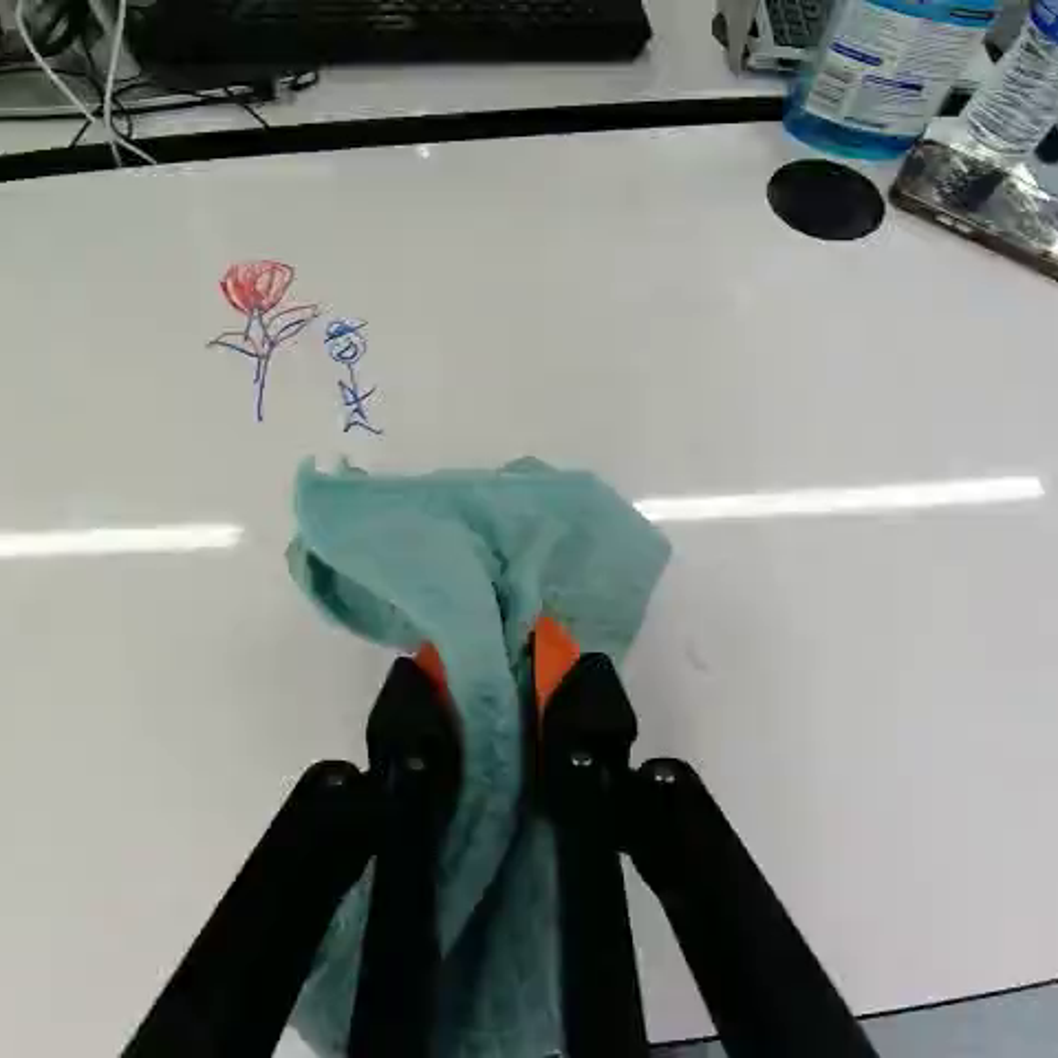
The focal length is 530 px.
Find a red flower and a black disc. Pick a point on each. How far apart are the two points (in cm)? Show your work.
Red flower: at (256, 285), depth: about 38.2 cm
Black disc: at (818, 197), depth: about 40.6 cm
Difference across the image: about 43.5 cm
Depth difference = 40.6 - 38.2 = 2.4 cm
Total distance = sqrt(difference across the image^2 + depth difference^2) = sqrt(43.5^2 + 2.4^2) = 43.6 cm
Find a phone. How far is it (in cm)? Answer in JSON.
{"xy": [946, 186], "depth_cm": 39.6}
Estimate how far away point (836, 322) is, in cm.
36.6
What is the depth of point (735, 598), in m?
0.297
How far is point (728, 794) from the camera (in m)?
0.261
